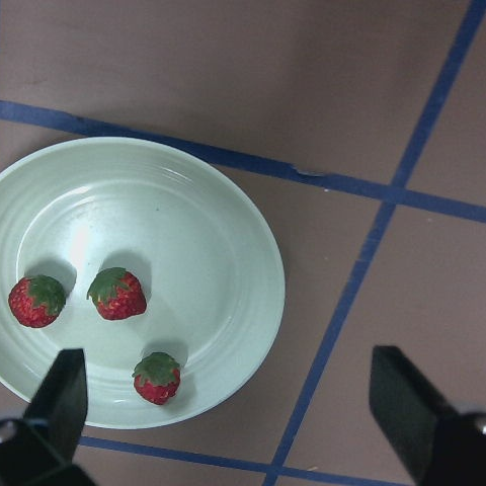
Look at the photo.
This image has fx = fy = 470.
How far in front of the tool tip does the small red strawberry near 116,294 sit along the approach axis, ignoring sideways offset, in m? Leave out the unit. 0.114
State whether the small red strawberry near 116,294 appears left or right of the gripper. left
